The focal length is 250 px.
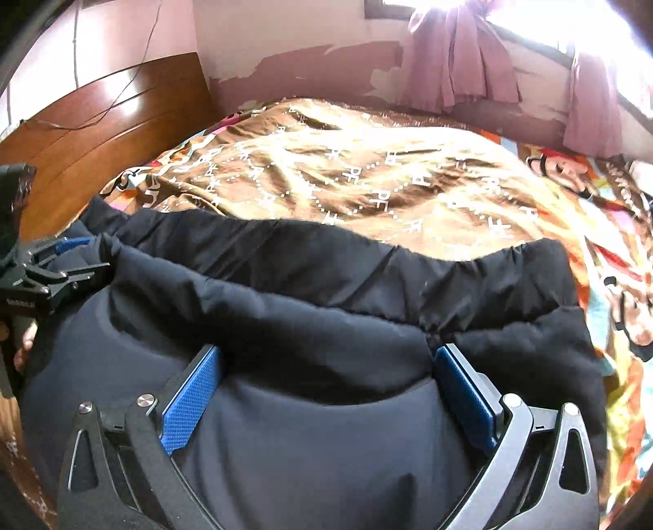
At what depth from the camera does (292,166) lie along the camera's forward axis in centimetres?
39.4

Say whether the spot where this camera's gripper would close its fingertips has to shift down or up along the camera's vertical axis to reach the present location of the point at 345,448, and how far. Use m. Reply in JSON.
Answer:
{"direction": "down", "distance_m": 0.027}

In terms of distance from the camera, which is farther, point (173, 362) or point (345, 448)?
point (173, 362)

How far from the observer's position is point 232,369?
11.5 centimetres

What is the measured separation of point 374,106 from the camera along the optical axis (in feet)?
2.904

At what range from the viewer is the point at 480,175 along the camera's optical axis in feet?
0.951

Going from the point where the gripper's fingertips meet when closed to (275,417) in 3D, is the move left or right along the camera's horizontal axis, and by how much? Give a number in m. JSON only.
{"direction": "left", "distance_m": 0.022}

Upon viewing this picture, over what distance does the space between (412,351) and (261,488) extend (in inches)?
3.35

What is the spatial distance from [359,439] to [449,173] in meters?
0.353

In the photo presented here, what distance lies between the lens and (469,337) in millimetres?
106

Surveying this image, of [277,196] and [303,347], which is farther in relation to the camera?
[277,196]

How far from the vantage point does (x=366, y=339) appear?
107mm

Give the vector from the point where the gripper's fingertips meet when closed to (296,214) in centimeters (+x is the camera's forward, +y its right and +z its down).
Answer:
(20.8, -4.1, -11.9)

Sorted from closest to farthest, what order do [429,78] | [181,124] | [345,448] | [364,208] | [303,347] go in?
[345,448]
[303,347]
[364,208]
[429,78]
[181,124]

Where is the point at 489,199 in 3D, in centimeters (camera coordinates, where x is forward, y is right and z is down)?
(26.4, 20.8, -9.6)

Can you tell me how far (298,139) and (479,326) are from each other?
48.8 centimetres

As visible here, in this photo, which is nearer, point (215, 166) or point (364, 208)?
point (364, 208)

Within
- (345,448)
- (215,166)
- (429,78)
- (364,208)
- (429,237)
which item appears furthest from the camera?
(429,78)

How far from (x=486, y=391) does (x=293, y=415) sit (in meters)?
0.075

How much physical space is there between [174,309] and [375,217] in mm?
262

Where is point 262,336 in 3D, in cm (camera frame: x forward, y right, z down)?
(10.9, -2.8, 2.7)

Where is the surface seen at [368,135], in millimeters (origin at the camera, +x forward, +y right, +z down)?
(432, 82, -269)

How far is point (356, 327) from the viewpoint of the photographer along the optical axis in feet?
0.358

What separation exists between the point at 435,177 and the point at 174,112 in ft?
4.043

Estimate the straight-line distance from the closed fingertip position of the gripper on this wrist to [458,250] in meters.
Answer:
0.167

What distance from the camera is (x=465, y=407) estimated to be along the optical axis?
0.074m

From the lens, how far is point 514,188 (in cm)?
25.6
